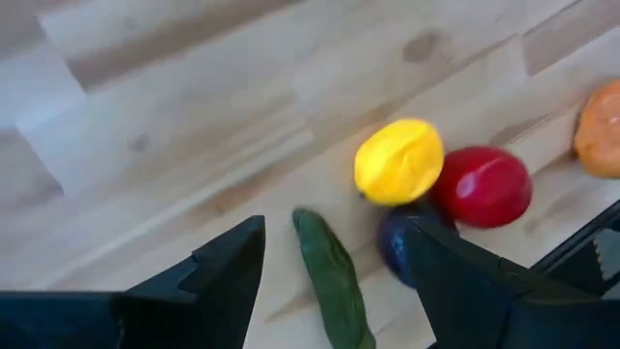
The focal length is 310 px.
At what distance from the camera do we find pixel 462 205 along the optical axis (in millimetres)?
224

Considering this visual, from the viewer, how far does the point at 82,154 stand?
0.602ft

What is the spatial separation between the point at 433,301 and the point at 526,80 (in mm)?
278

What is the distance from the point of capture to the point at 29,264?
184mm

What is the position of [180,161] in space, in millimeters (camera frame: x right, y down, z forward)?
(-84, -10, 201)

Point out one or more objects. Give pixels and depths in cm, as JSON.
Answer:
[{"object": "green cucumber", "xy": [332, 281], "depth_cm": 22.2}]

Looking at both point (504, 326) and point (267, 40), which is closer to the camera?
point (504, 326)

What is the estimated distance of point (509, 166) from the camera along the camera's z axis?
0.722 ft

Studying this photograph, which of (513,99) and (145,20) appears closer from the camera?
(145,20)

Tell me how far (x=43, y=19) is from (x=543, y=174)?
1.330 feet

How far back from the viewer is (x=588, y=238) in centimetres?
34.3

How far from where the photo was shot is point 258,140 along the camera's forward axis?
0.702 ft

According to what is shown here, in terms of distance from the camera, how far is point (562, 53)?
288mm

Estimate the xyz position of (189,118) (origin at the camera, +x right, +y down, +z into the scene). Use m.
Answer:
(-0.078, -0.037, 0.198)

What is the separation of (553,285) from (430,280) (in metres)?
0.031

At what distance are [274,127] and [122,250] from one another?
12.6cm

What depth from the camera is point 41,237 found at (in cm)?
18.4

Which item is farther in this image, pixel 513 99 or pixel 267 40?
pixel 513 99
